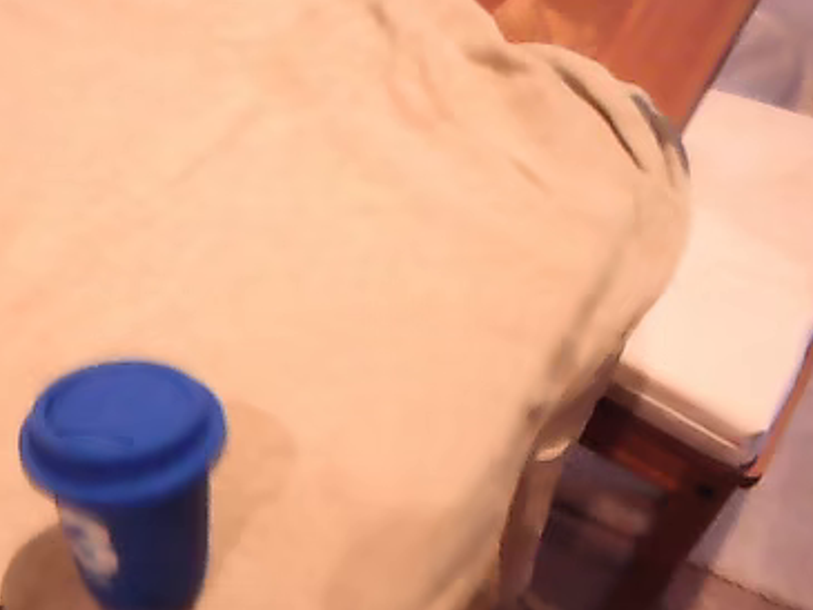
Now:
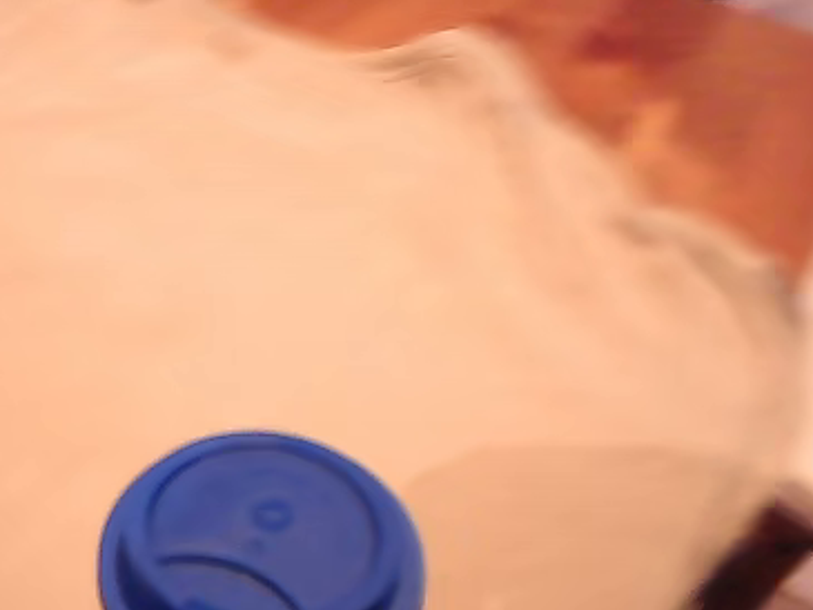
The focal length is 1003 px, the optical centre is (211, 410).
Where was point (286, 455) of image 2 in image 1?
moved
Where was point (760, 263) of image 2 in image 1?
[636, 90]
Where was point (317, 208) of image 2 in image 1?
[171, 49]
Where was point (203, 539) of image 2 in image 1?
moved
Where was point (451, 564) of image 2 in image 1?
[292, 354]
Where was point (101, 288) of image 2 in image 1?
out of view
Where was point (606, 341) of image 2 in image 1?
[473, 160]
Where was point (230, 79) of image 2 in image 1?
out of view
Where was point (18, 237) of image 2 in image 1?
out of view
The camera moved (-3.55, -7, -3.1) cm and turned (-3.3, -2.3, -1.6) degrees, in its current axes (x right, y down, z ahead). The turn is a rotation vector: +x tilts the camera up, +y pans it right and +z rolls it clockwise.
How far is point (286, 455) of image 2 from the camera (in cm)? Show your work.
In image 1: it moved, so can't triangulate
Depth: about 11.6 cm
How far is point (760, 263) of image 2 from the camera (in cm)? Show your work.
In image 1: (636, 90)
Lens distortion: small
With the camera's turn undone = (636, 90) rotated by (3.3, 2.3, 1.6) degrees = (704, 32)
Parallax in y = 32 - 263 = -231 px
Pixels from centre = 32 - 410 = -378 px
Depth = (focal length * move down - pixels from centre * move ahead) / parallax = (1003 * (-7) - (-378) * (-3.1)) / (-231) = (-7021 - 1171.8) / (-231) = -8192.8 / (-231) = 35.5 cm
